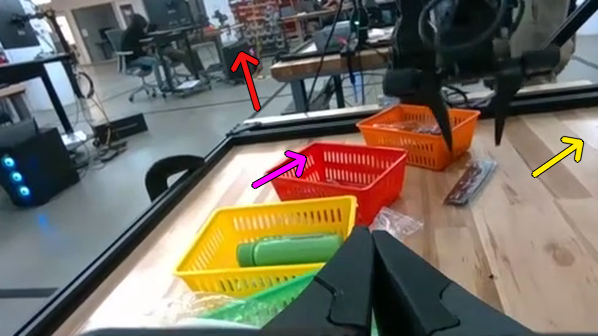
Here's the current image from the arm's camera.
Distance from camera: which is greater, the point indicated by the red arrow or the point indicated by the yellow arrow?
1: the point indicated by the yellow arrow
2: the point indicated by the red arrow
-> 2
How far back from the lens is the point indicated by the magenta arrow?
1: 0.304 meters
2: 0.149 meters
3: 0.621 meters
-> 3
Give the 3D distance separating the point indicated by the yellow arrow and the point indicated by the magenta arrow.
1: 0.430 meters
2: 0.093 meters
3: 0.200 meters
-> 1
